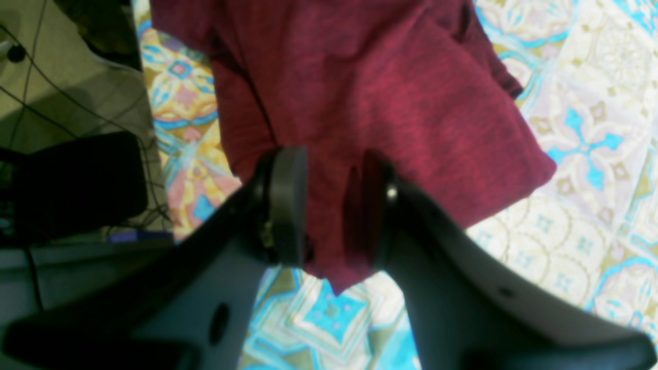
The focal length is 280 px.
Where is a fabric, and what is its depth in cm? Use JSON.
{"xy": [574, 237], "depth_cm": 18.5}
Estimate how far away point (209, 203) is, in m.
0.19
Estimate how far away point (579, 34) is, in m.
0.20
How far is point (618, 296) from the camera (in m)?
0.18
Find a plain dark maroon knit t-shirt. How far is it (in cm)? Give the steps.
Position in the image: (350, 76)
Edges: (227, 158), (479, 22)
Apparent size = √((479 − 227)² + (158 − 22)²) = 286 px
Physical size ≈ 19.8 cm
Distance from the camera = focal length × physical size / apparent size = 280 × 19.8 / 286 = 19.4 cm
